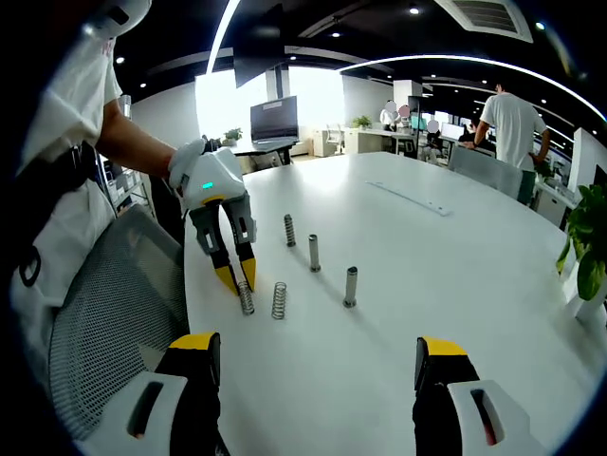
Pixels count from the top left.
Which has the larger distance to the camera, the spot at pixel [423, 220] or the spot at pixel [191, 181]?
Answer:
the spot at pixel [423, 220]
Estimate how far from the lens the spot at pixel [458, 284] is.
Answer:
~24.7 cm
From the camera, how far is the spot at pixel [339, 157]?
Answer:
~100.8 cm
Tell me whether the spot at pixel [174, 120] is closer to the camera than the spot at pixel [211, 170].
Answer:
no
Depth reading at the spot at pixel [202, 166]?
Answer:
~17.6 cm
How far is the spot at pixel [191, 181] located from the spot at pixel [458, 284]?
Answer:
~38.0 cm
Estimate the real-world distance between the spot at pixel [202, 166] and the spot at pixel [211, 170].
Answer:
~1.2 cm
